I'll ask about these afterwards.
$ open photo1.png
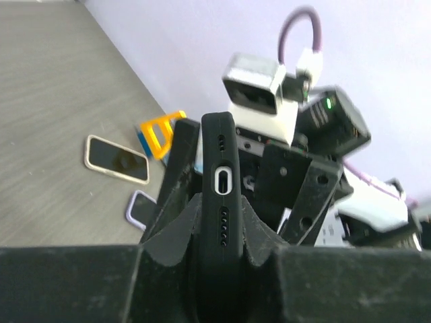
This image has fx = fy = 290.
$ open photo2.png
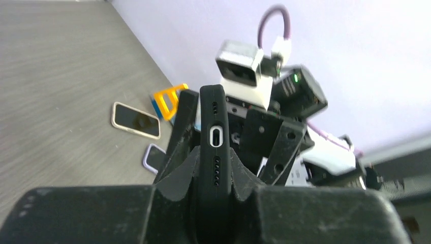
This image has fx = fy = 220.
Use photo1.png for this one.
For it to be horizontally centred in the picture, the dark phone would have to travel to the right.
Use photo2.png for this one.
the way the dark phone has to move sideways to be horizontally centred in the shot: right.
